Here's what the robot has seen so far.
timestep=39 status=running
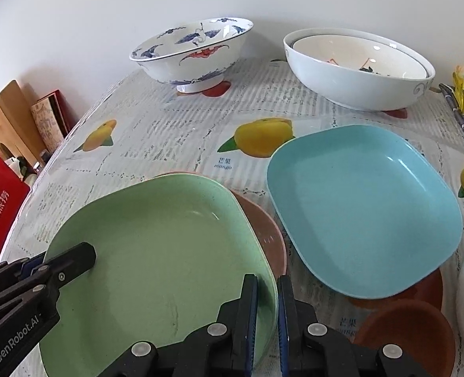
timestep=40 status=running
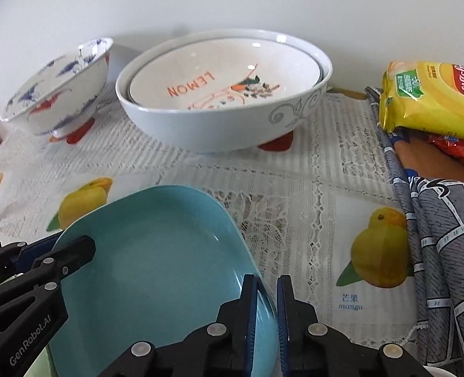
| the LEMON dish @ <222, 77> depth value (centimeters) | 27.5 |
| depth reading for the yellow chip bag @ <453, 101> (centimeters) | 15.3 |
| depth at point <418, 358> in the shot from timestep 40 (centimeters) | 9.6 |
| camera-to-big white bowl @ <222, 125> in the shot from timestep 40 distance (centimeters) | 15.8 |
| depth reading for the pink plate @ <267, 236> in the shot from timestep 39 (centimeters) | 14.6 |
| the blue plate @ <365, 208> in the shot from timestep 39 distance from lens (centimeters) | 17.1 |
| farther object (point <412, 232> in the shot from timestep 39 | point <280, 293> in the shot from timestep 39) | point <412, 232> in the shot from timestep 39 |
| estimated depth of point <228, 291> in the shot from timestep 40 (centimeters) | 14.3 |
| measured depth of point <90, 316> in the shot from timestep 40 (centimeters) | 13.7 |
